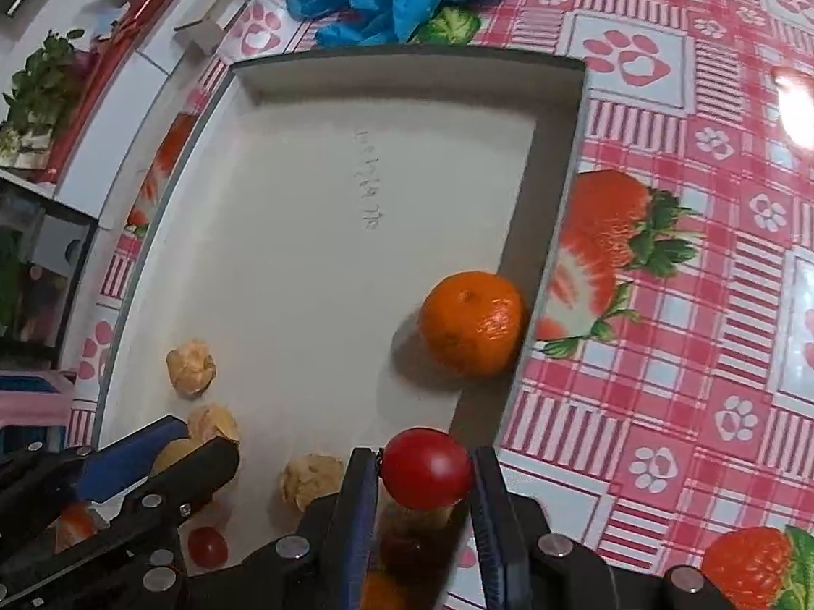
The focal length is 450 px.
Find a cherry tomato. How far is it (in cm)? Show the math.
Pixel: (425, 469)
Endpoints: (380, 468), (470, 468)
Apparent size = 470 - 380 = 90 px
Actual size ≈ 2.3 cm
Depth = focal length * actual size / apparent size = 450 * 2.3 / 90 = 11.5 cm
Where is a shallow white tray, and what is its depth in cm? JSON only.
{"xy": [341, 181], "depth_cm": 21.4}
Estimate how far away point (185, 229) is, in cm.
23.6
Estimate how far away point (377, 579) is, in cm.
15.6
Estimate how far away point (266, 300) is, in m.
0.22
